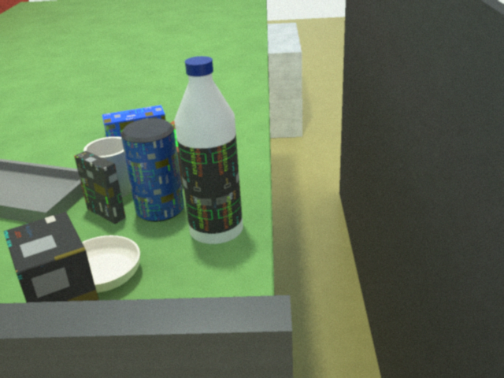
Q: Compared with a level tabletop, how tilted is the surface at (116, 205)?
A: Roughly 90°.
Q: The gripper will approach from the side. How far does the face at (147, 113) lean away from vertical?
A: Roughly 88°.
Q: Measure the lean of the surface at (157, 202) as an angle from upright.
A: Roughly 0°.
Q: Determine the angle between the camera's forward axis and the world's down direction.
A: Roughly 59°.
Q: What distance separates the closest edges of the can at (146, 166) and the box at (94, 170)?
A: Roughly 0.5 in.
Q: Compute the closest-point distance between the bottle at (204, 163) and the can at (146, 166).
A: Roughly 1.0 in.
